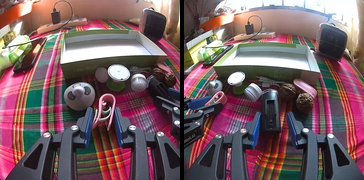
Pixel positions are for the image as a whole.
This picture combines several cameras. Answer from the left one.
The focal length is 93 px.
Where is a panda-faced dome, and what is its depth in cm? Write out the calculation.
Location: (79, 95)
Opposite edges: (64, 99), (95, 93)
Apparent size = √((95 - 64)² + (99 - 93)²) = 32 px
True size ≈ 4.5 cm
Depth = focal length · true size / apparent size = 93 · 4.5 / 32 = 13.1 cm
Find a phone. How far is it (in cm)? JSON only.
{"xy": [29, 55], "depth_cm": 19.6}
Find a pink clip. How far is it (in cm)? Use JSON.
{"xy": [108, 104], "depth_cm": 13.1}
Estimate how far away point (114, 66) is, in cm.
14.2
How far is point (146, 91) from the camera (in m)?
0.156
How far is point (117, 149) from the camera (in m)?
0.098
